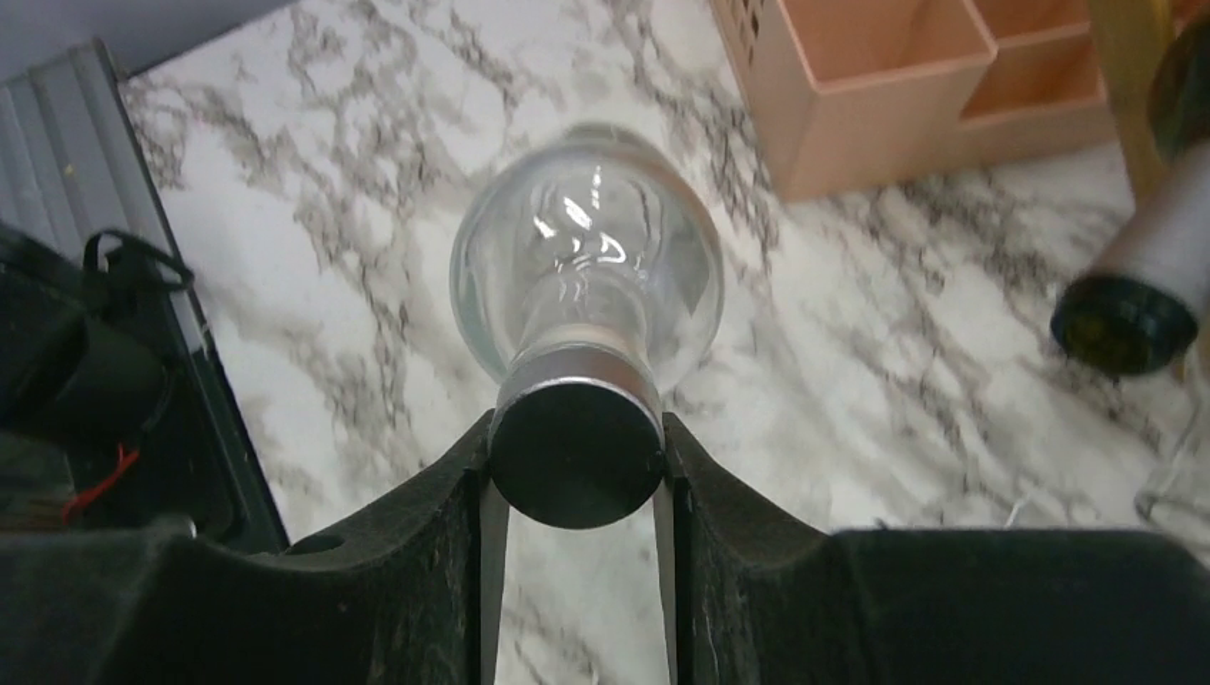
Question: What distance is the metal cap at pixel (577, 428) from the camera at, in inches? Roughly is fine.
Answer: approx. 4 inches

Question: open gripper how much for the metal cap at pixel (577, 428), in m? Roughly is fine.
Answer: approx. 0.03 meters

